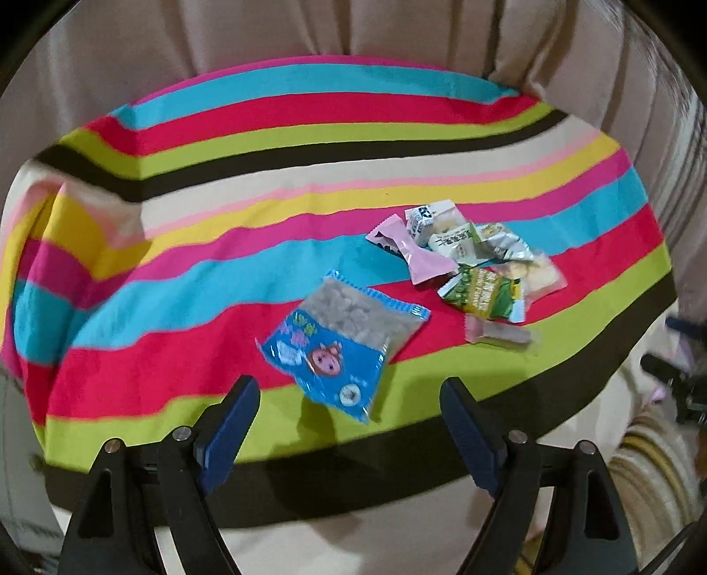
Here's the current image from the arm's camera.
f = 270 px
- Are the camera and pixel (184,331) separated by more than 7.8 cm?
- Yep
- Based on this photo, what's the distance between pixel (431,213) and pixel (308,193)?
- 14.3 cm
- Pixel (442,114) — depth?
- 39.9 cm
